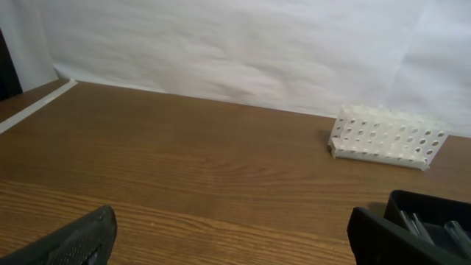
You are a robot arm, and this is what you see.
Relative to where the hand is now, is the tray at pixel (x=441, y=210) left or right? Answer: Relative to the gripper, the tray at pixel (x=441, y=210) is on the right.
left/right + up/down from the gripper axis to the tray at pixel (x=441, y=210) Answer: The in-plane displacement from the gripper axis to the tray at pixel (x=441, y=210) amounts to 10.9 inches to the right and 6.4 inches down.
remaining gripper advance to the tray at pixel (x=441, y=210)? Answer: In the pointing direction, the distance still to close between the jaws and the tray at pixel (x=441, y=210) is 7.4 inches.
